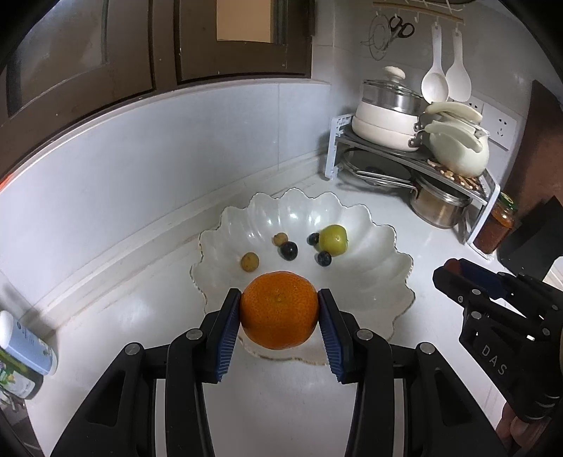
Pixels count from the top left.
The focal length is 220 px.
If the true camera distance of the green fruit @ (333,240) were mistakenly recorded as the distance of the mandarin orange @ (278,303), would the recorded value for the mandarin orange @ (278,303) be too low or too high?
Too high.
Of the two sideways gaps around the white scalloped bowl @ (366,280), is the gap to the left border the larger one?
Yes.
